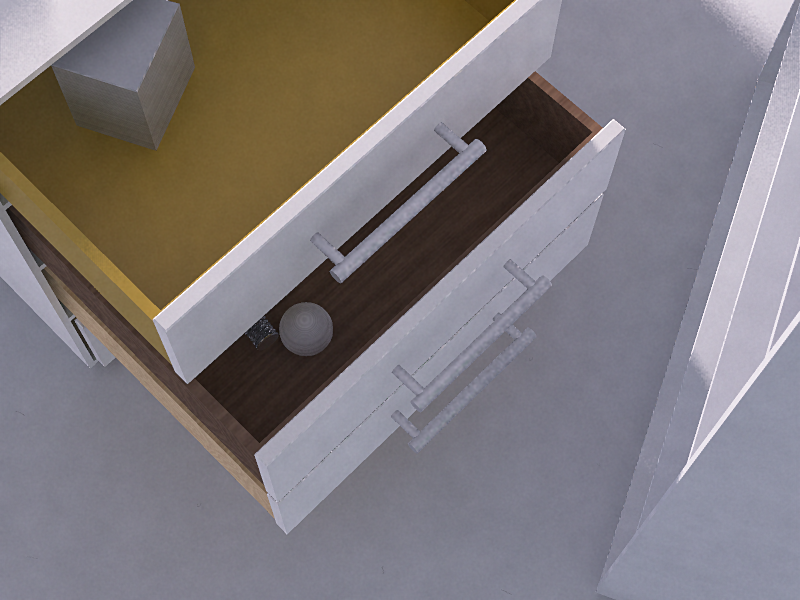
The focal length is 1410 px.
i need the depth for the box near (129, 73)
92.5 centimetres
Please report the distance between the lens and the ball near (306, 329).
102.2 centimetres
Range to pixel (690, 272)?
132.9 centimetres
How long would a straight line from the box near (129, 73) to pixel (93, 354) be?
42.6 centimetres
